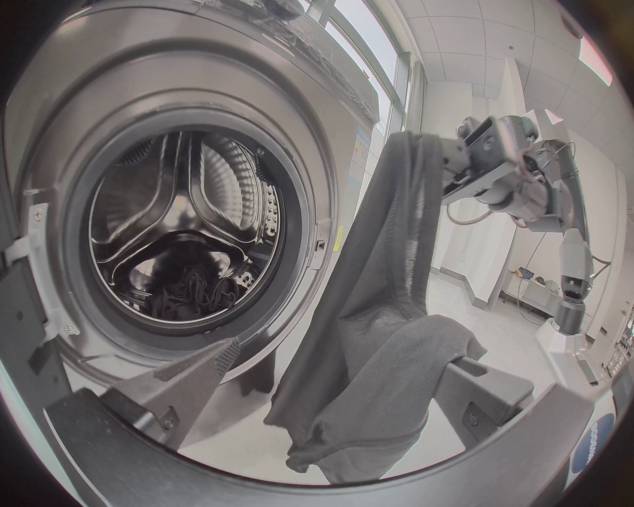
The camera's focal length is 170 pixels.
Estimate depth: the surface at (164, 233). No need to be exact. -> It's roughly 0.33 m from the lens.
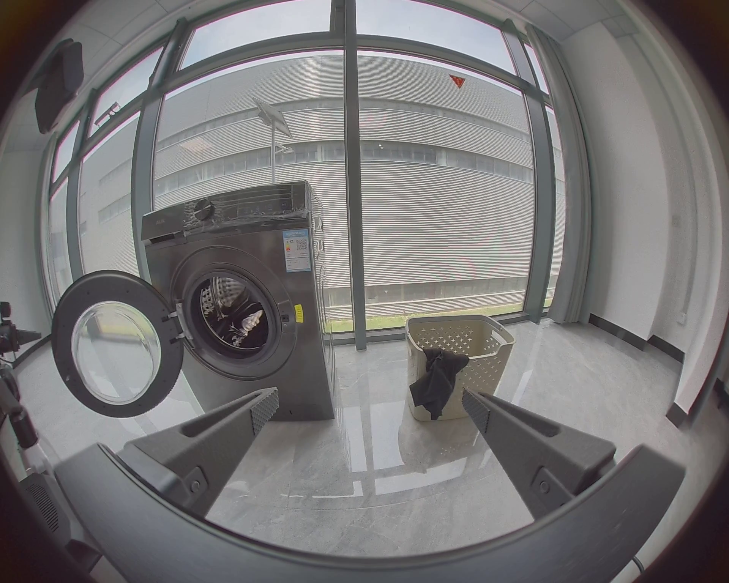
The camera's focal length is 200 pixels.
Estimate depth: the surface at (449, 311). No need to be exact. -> It's roughly 1.37 m from the lens.
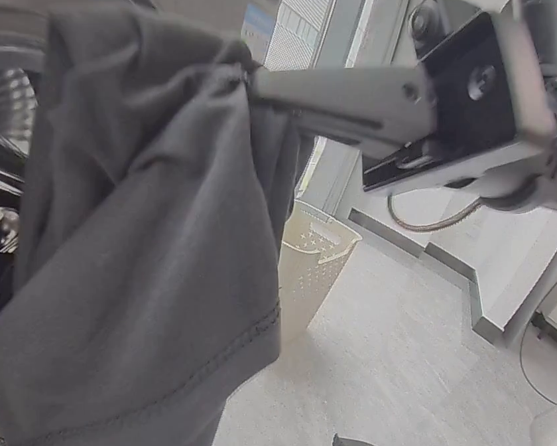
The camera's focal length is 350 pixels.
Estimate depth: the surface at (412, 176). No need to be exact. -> It's roughly 0.16 m from the lens.
